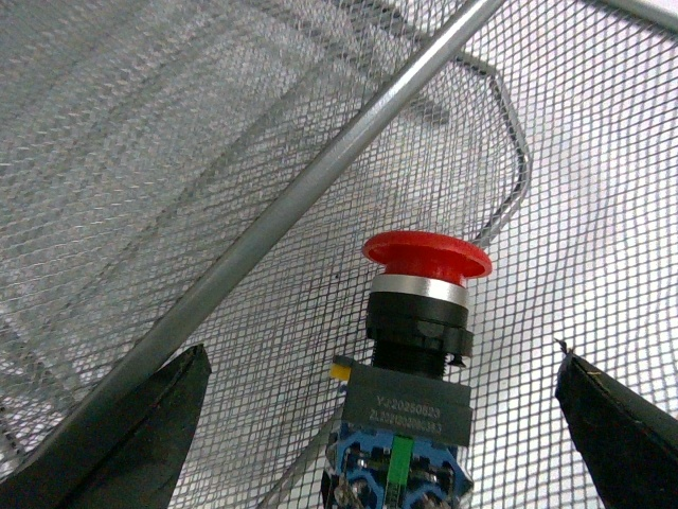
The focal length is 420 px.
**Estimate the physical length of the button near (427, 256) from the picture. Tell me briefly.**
Around 0.034 m, longest side.

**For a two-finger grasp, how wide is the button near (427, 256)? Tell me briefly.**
Something like 0.012 m.

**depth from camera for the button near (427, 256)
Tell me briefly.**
Maybe 0.110 m.

